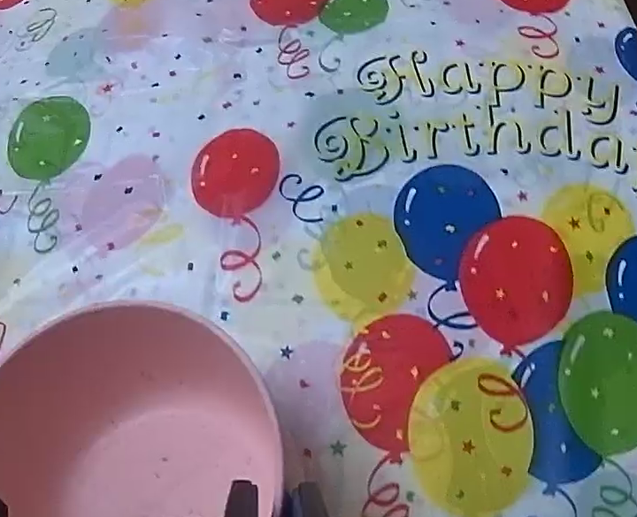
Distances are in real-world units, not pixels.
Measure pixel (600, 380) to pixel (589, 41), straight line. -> About 17.4 cm
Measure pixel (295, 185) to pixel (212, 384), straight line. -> About 11.1 cm
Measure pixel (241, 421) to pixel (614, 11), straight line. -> About 28.1 cm
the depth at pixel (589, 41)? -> About 29.8 cm
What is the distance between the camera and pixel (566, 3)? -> About 31.2 cm
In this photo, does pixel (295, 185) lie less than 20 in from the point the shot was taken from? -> Yep
